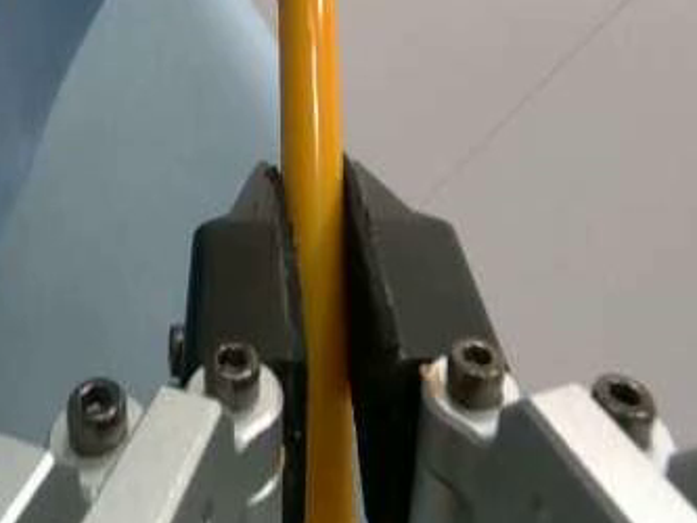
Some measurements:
Input: For my depth test, please say which of the spot at x=11, y=419 and the spot at x=287, y=352 is the farther object.
Output: The spot at x=11, y=419.
Input: Identify whichever of the spot at x=319, y=208 and the spot at x=392, y=360 lies farther from the camera.
Output: The spot at x=319, y=208.
Input: Find the distance between the spot at x=93, y=356 and the camera.
Output: 19.5 inches.
Input: How much distance separates the camera from the spot at x=419, y=306?
Output: 4.0 inches.
Input: How far is the spot at x=287, y=352 to the spot at x=11, y=419?
Output: 18.9 inches.
